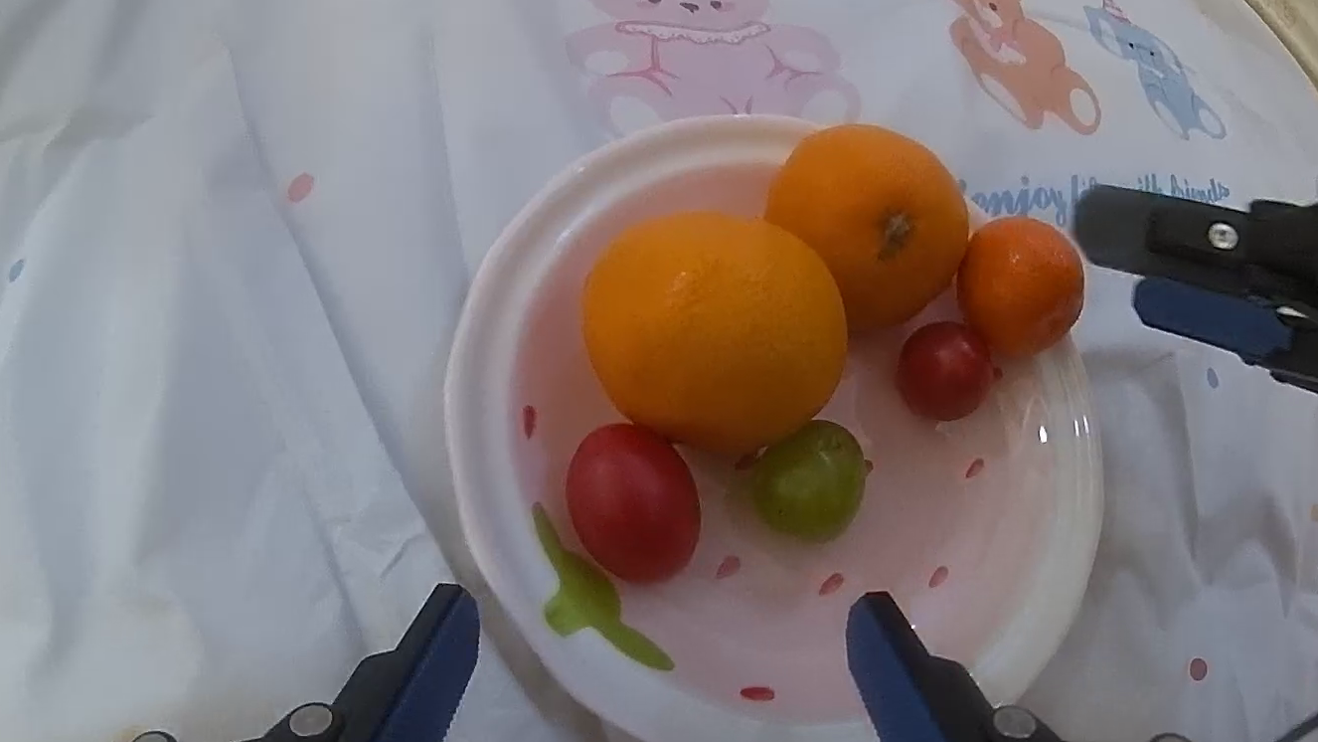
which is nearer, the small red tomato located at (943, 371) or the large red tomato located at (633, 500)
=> Going with the large red tomato.
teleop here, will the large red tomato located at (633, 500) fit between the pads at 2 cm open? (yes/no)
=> no
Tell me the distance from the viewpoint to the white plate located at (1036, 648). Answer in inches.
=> Around 5.7 in.
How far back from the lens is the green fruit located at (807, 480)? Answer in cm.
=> Looks like 14.9 cm.
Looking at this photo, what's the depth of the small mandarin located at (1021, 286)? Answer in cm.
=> 15.0 cm, roughly.
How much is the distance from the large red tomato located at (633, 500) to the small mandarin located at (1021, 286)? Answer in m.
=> Approximately 0.124 m.
